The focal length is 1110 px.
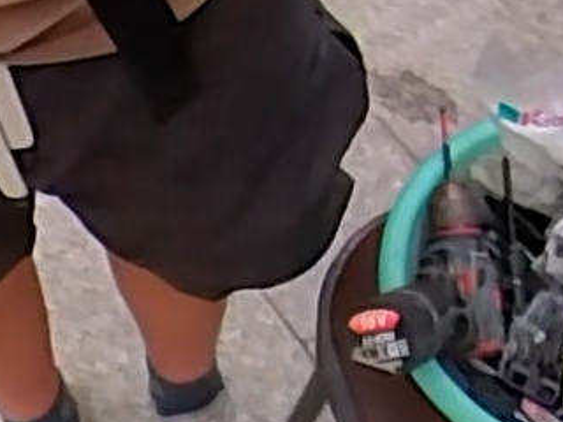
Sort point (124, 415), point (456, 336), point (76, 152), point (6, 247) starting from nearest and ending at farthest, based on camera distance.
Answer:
1. point (76, 152)
2. point (456, 336)
3. point (6, 247)
4. point (124, 415)

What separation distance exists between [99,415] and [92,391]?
0.033 m

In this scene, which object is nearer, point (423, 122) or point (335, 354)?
point (335, 354)

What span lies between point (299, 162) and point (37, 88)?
0.261m

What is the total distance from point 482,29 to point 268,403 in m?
0.703

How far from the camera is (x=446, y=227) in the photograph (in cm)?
88.2

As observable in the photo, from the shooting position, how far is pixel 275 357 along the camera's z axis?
1436mm

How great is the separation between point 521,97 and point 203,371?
55.7cm

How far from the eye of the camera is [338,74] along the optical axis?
0.849 meters

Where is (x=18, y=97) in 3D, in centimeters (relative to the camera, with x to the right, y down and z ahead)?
(-14.9, -6.4, 63.5)

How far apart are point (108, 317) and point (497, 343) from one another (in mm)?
724

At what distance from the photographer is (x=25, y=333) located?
110.8cm

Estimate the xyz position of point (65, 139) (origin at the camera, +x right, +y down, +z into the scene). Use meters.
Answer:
(-0.130, -0.043, 0.674)

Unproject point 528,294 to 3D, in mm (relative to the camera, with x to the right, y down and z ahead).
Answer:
(194, 66, 867)

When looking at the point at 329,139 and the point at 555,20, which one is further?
the point at 555,20

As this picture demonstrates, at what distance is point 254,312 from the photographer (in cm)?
147.3

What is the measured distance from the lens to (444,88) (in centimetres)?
168.2

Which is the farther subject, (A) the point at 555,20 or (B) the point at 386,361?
(A) the point at 555,20

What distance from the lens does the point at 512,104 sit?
851 mm

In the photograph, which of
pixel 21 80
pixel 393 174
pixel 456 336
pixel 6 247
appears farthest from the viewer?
pixel 393 174

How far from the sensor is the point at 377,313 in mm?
725

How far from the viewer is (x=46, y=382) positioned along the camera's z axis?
1226mm

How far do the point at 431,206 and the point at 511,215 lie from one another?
0.210 ft
